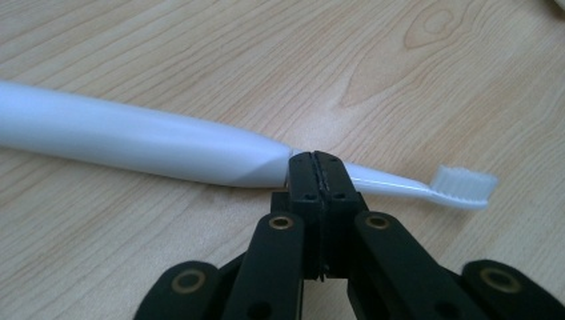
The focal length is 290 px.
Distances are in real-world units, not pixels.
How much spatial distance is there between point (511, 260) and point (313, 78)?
0.394 ft

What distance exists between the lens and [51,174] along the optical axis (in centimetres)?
11.9

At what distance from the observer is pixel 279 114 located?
0.452ft

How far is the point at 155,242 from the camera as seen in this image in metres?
0.112

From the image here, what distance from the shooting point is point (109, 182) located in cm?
11.9

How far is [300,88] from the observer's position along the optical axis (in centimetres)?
14.4

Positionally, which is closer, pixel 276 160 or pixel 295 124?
pixel 276 160

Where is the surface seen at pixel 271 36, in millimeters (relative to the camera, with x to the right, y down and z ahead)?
(-6, -66, 155)

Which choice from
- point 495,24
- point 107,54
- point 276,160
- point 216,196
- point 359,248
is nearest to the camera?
point 359,248

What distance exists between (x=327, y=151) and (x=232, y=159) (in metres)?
0.045

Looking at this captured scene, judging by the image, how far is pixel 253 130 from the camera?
0.439 ft

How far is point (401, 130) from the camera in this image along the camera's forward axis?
0.141m

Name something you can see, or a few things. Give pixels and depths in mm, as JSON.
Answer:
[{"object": "toothbrush", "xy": [165, 142], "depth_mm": 110}]

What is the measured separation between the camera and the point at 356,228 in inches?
2.79

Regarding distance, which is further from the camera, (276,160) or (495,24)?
(495,24)

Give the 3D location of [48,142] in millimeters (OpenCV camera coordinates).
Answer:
(-89, -7, 109)

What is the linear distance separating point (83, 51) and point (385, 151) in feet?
0.509

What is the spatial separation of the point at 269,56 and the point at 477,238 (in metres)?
0.129
